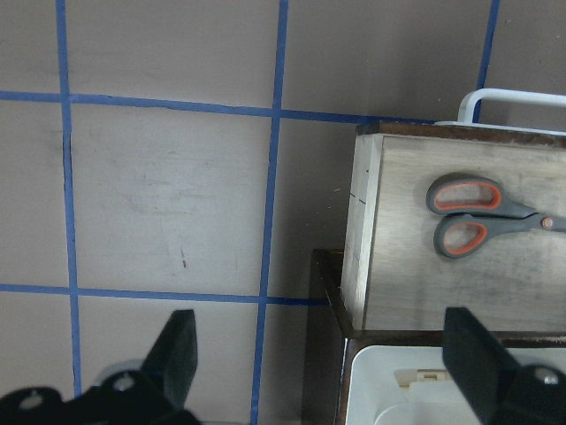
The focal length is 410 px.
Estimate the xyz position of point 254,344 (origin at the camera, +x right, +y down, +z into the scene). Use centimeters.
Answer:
(-4.8, 17.8, 55.0)

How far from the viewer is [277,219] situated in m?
0.511

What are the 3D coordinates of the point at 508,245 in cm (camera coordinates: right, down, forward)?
(21.2, 3.4, 40.2)

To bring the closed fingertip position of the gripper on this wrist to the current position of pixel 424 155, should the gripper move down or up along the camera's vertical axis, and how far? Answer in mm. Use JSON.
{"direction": "up", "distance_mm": 91}

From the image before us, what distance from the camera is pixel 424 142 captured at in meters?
0.373

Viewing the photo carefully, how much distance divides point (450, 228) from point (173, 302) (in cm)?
34.6

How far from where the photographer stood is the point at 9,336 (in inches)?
20.82

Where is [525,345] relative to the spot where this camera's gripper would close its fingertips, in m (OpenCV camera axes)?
(0.176, 0.068, 0.168)

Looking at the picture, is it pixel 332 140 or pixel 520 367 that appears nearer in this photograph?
pixel 520 367

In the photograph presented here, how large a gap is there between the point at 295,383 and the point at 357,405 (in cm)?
28.2

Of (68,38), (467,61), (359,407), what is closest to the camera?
(359,407)

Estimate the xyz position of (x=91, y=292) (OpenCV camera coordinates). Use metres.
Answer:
(-0.251, 0.103, 0.521)

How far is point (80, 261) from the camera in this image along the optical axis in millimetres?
511

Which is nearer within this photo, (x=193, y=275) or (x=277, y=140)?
(x=277, y=140)

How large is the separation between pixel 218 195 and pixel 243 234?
0.057m

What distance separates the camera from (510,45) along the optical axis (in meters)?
0.479

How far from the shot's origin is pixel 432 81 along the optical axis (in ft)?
1.584

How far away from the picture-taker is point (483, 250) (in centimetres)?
40.2

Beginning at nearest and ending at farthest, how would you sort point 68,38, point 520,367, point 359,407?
1. point 520,367
2. point 359,407
3. point 68,38

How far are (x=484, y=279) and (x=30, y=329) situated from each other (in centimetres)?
54.5

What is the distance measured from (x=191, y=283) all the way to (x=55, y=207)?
186 mm

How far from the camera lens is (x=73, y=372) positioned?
1.789 feet

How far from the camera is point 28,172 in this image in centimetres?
48.2

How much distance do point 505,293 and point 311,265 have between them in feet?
0.719

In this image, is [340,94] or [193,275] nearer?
[340,94]

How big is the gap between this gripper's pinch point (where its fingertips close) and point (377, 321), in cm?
27.2

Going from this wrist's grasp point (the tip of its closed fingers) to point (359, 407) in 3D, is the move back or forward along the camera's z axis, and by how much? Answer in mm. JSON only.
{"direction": "forward", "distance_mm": 141}
